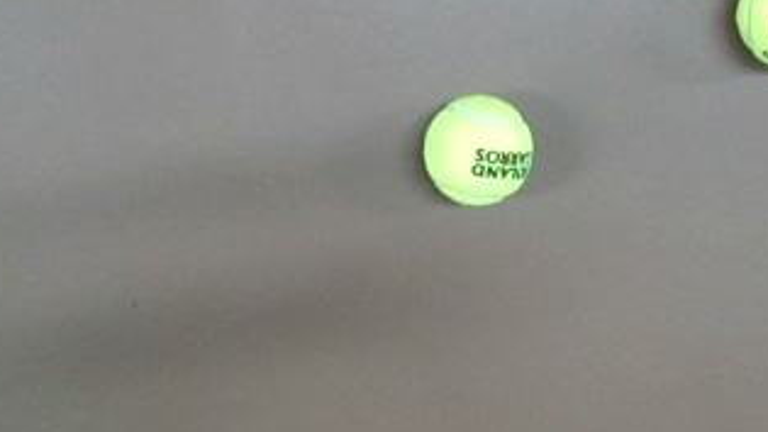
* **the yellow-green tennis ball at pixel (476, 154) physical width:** 6.6cm
